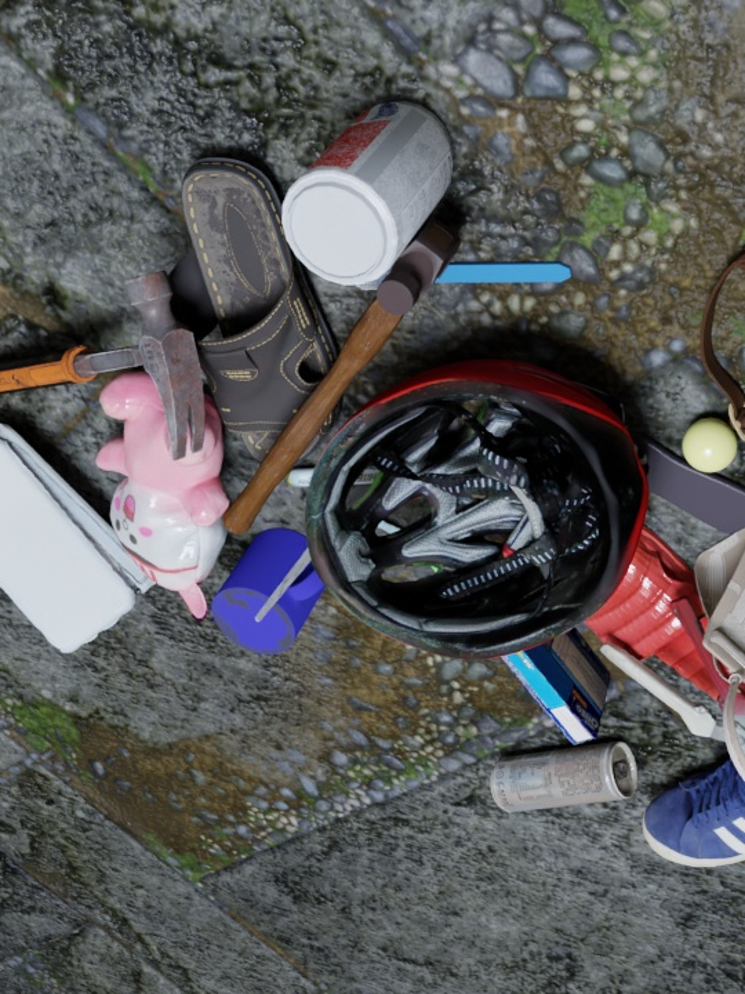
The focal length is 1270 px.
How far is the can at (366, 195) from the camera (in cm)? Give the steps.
Edges: (430, 109), (307, 270)
Actual span parallel to the image plane ≈ 13.2 cm
Span in the image = √((430 − 307)² + (270 − 109)²) = 203 px
Depth = focal length × actual span / span in the image = 1270 × 13.2 / 203 = 82.6 cm
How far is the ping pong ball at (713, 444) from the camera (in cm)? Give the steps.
Edges: (681, 444), (739, 444)
Actual span parallel to the image plane ≈ 4.3 cm
Span in the image = 739 − 681 = 58 px
Depth = focal length × actual span / span in the image = 1270 × 4.3 / 58 = 94.2 cm
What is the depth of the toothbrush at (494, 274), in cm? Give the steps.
Edges: (439, 273), (572, 273)
Actual span parallel to the image plane ≈ 9.7 cm
Span in the image = 572 − 439 = 133 px
Depth = focal length × actual span / span in the image = 1270 × 9.7 / 133 = 92.6 cm
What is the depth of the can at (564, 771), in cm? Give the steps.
Edges: (489, 784), (636, 767)
Actual span parallel to the image plane ≈ 14.1 cm
Span in the image = √((636 − 489)² + (784 − 767)²) = 148 px
Depth = focal length × actual span / span in the image = 1270 × 14.1 / 148 = 121.0 cm
